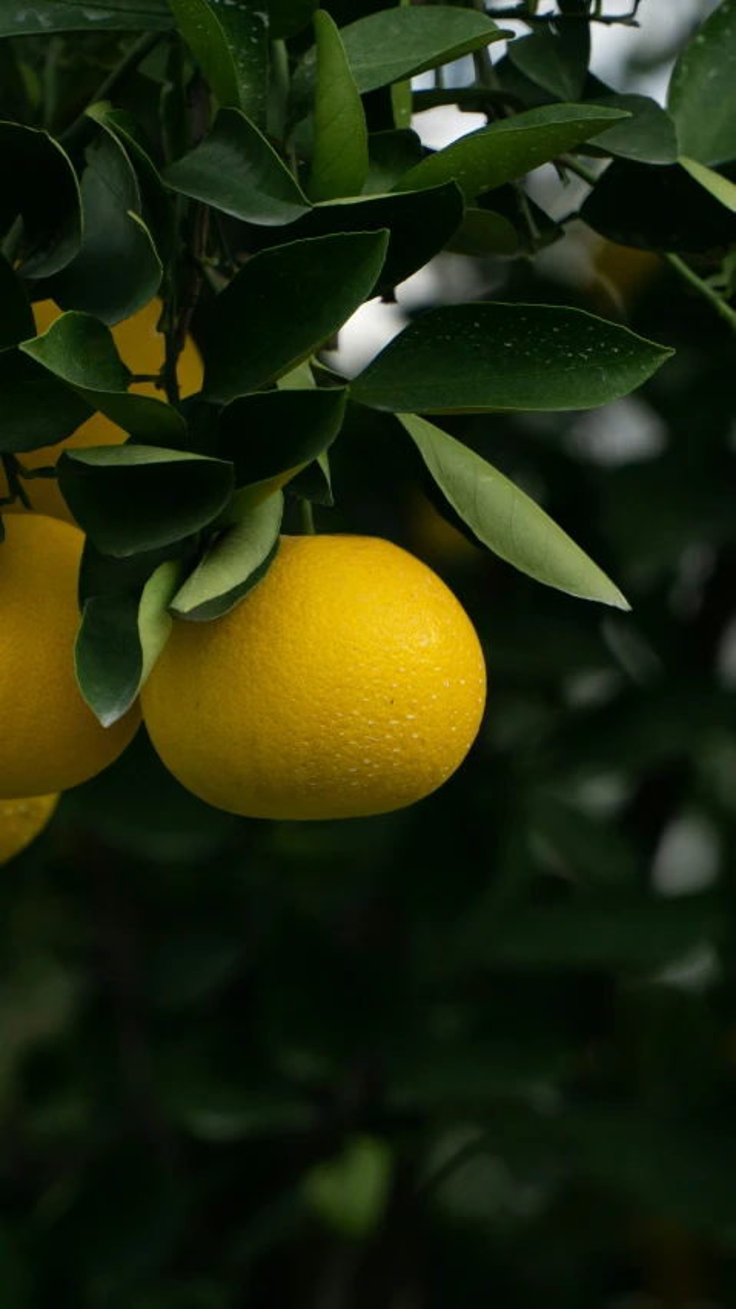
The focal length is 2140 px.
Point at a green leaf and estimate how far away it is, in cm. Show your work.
Location: (506, 360)
Endpoints: (355, 378), (669, 351)
Size in the image = sqrt((669 - 355)**2 + (378 - 351)**2) = 315 px
Real size ~ 8.3 cm
Depth = focal length * real size / size in the image = 2140 * 8.3 / 315 = 56.4 cm
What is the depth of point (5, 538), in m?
0.599
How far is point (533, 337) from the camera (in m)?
0.564
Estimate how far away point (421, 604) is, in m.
0.587
